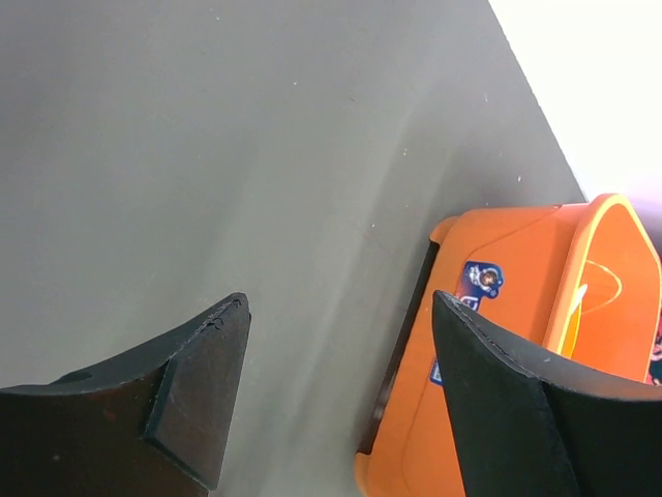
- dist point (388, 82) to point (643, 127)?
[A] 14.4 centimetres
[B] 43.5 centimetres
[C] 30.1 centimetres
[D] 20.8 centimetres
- [B]
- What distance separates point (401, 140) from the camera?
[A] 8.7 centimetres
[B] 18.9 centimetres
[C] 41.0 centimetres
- [C]
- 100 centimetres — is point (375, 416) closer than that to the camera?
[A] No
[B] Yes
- [B]
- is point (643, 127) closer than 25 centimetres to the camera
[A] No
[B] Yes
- [A]
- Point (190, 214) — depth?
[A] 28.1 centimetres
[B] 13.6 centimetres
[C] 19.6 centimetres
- [A]
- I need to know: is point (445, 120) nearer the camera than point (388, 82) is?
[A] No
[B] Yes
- [A]
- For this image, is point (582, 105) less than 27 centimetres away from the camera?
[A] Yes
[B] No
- [B]
